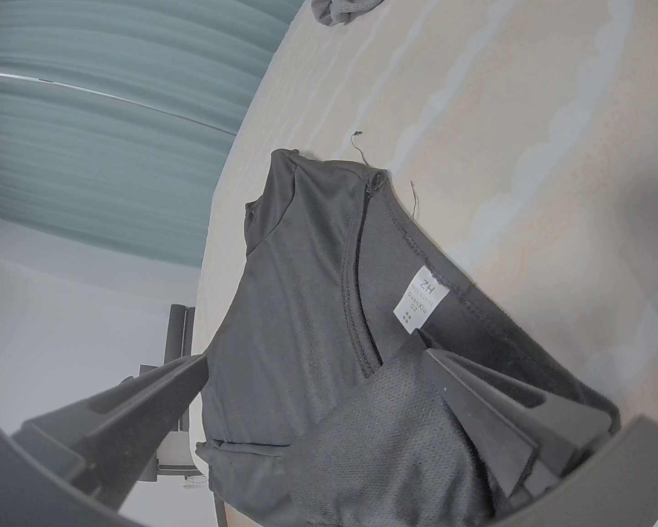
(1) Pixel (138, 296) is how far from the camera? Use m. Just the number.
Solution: 1.907
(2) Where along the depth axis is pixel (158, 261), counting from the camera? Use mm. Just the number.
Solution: 2228
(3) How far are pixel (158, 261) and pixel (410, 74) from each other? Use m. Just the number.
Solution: 2.865
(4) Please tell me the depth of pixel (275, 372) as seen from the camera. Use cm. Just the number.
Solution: 22.7
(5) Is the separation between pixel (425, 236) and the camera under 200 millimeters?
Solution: yes
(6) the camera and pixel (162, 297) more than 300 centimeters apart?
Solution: no
